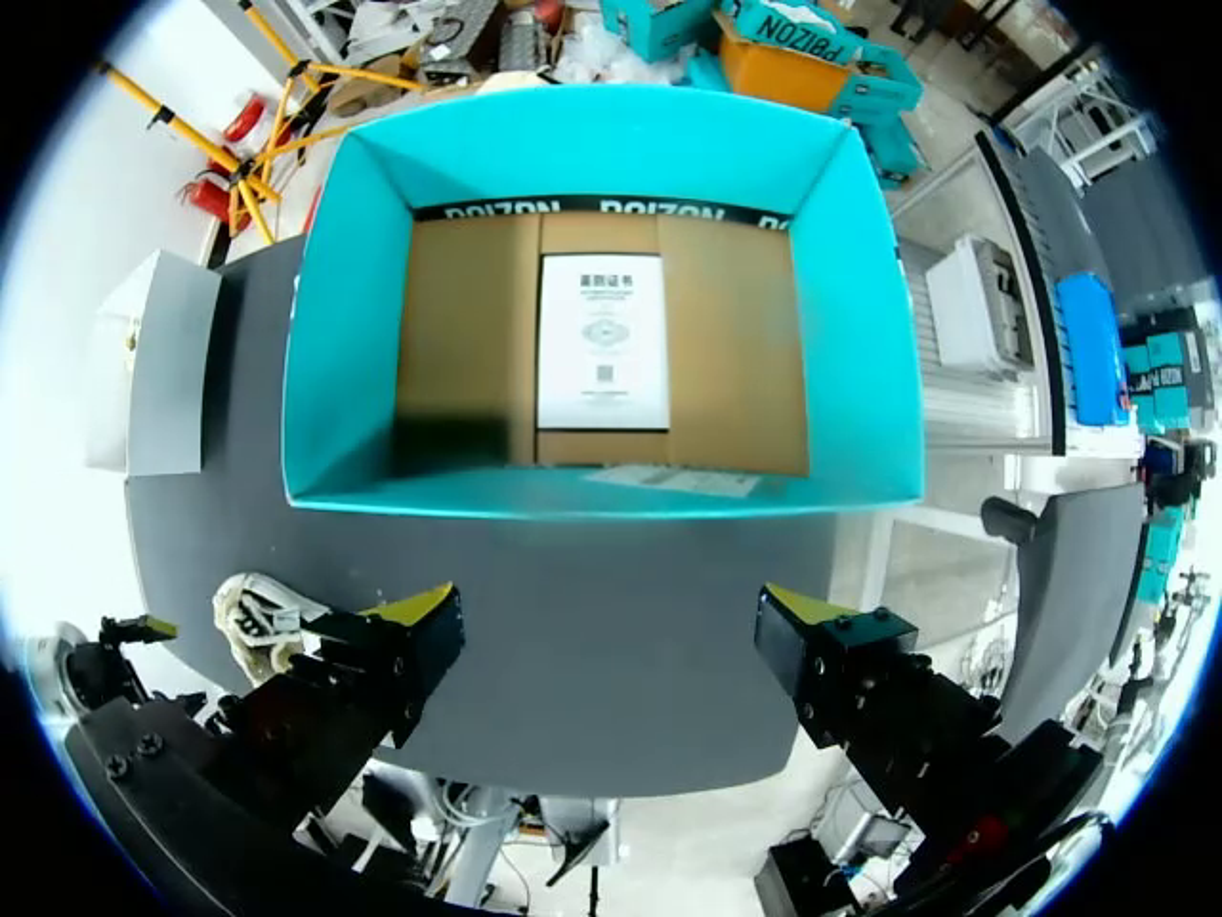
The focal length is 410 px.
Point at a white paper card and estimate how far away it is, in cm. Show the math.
Position in the image: (604, 381)
Endpoints: (539, 341), (665, 341)
Span in pixels = 665 - 539 = 126 px
Physical span ~ 11.1 cm
Distance from the camera = focal length * physical span / span in pixels = 410 * 11.1 / 126 = 36.1 cm
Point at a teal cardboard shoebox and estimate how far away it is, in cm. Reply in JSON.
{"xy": [749, 161], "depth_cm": 25.7}
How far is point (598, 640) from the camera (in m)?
0.351
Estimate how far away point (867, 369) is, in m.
0.250
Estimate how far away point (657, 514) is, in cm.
19.4
